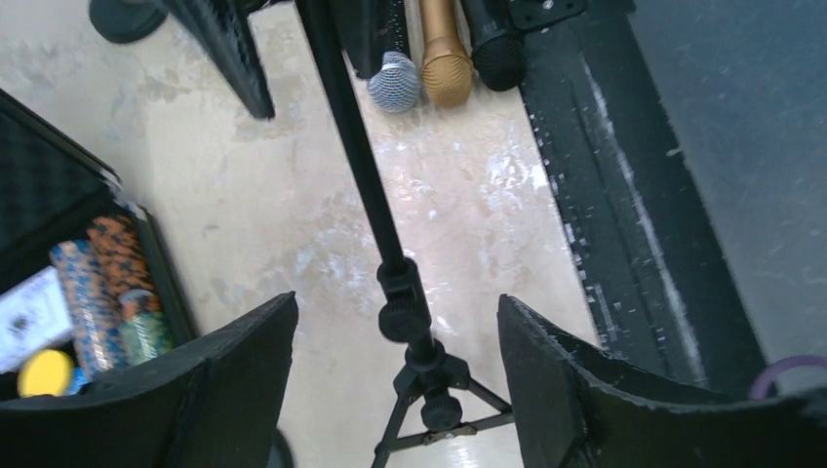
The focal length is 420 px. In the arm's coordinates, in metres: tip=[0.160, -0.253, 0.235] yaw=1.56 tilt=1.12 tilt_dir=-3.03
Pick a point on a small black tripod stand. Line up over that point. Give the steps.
Small black tripod stand: at (435, 370)
Spot straight below the gripper: (422, 315)
Offset right in the image ≈ -0.001 m
Offset up in the image ≈ -0.025 m
Image right, in the arm's axes = (cos(yaw), sin(yaw)) = (cos(1.56), sin(1.56)) = (0.011, 1.000)
Image up, in the arm's axes = (-sin(yaw), cos(yaw)) = (-1.000, 0.011)
Move = offset right · image right + offset up · image up = -0.001 · (0.011, 1.000) + (-0.025) · (-1.000, 0.011) = (0.025, -0.001) m
Goal = tip + move = (0.160, -0.253) + (0.025, -0.001) = (0.185, -0.254) m
Distance to move = √(0.025² + (-0.001)²) = 0.025 m
Already lined up (within 0.02 m)? 0.025 ≥ 0.02, so no
